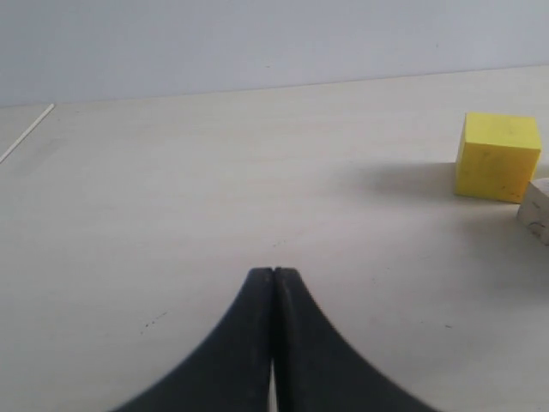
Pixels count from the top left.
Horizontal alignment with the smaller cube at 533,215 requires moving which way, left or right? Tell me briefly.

Right, I think.

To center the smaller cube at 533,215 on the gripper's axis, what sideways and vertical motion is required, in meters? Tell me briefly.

Shift 0.217 meters right and 0.076 meters down.

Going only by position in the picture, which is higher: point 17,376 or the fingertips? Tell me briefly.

In the picture, the fingertips appear higher than point 17,376.

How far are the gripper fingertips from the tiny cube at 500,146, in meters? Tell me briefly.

It's 0.322 meters.

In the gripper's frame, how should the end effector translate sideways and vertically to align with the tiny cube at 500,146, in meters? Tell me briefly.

Move the gripper 0.194 meters right and 0.024 meters down.

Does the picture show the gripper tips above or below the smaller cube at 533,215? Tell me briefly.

In the picture, the gripper tips are below the smaller cube at 533,215.

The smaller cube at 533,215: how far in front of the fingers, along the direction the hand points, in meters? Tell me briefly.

0.226 meters more.

